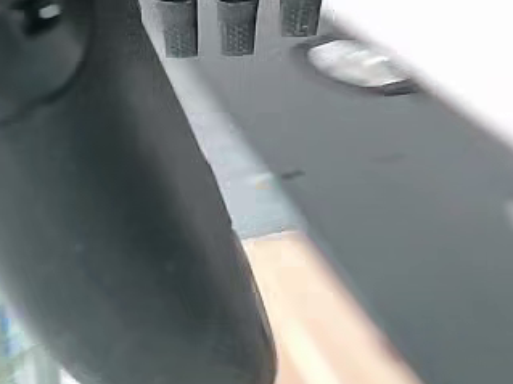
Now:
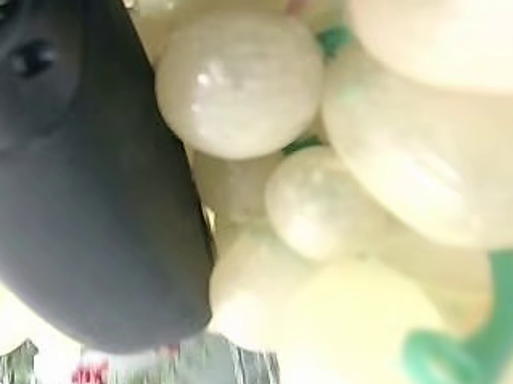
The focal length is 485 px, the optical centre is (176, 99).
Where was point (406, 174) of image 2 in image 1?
out of view
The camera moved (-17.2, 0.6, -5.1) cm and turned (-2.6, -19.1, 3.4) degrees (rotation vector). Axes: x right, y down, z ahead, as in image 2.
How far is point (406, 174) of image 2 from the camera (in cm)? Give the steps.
Match in image 1: out of view, so can't triangulate
Depth ≈ 6.1 cm
